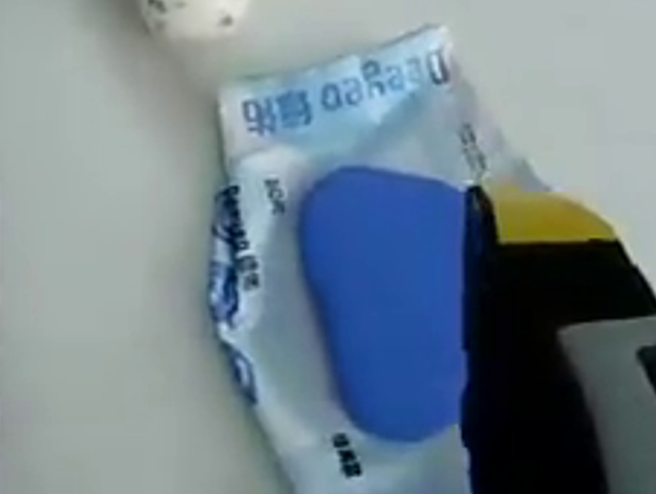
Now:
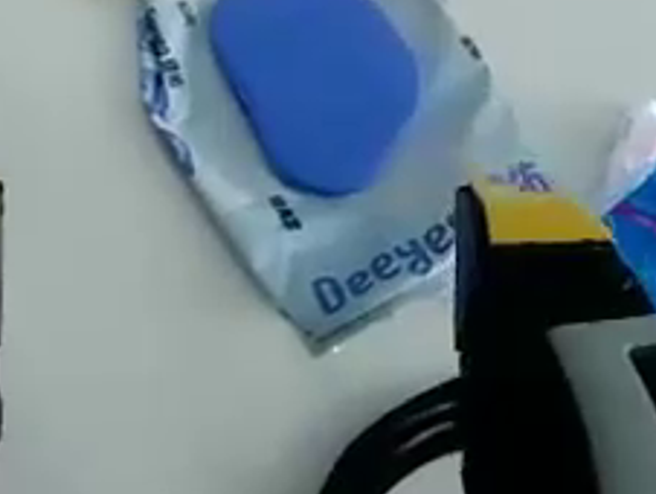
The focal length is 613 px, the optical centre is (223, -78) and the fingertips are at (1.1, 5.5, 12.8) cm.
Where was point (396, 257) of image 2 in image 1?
out of view
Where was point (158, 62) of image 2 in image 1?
[233, 257]
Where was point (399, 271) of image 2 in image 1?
out of view
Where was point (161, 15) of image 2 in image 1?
[244, 196]
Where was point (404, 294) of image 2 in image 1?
out of view
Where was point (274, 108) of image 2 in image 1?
[355, 333]
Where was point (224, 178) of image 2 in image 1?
[289, 412]
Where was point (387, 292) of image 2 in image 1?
out of view
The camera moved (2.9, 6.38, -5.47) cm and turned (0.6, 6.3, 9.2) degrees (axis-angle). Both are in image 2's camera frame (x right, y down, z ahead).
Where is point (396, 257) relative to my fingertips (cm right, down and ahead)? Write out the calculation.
Same point in image 1: out of view, so can't triangulate
Depth: about 16.9 cm
Right of the camera: about 5.5 cm
Down from the camera: about 10.7 cm
Offset = (right, down, depth) - fingertips = (5.5, 10.7, 16.9) - (1.1, 5.5, 12.8) = (4.4, 5.2, 4.1) cm
Between the fingers? no
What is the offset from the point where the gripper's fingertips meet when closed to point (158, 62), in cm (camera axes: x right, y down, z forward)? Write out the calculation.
Same point in image 1: (233, 257)
Lens distortion: too large to triangulate
Depth: about 25.4 cm
Right of the camera = (x - centre x) * depth / focal length = (158 - 223) * 25.4 / 613 = -2.7 cm
Down from the camera = (y - centre y) * depth / focal length = (62 - (-78)) * 25.4 / 613 = 5.8 cm
Offset = (right, down, depth) - fingertips = (-2.7, 5.8, 25.4) - (1.1, 5.5, 12.8) = (-3.8, 0.3, 12.6) cm
Between the fingers? no
